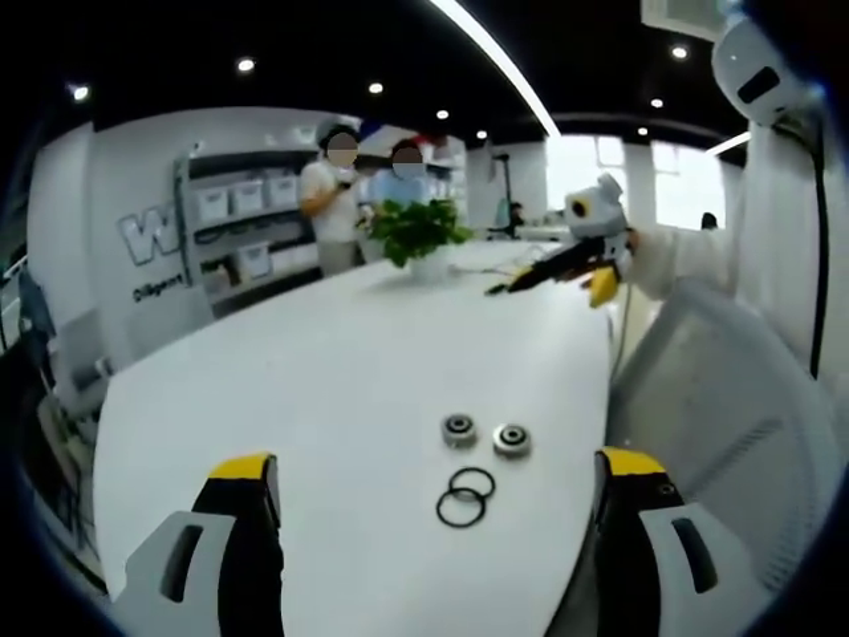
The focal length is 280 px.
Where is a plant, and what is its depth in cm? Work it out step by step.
Position in the image: (418, 232)
Edges: (378, 240), (455, 209)
Size in the image = √((455 − 378)² + (240 − 209)²) = 83 px
Actual size ≈ 28.1 cm
Depth = focal length × actual size / size in the image = 280 × 28.1 / 83 = 94.8 cm
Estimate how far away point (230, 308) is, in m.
2.146
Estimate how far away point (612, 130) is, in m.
3.398
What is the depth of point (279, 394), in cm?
41.4
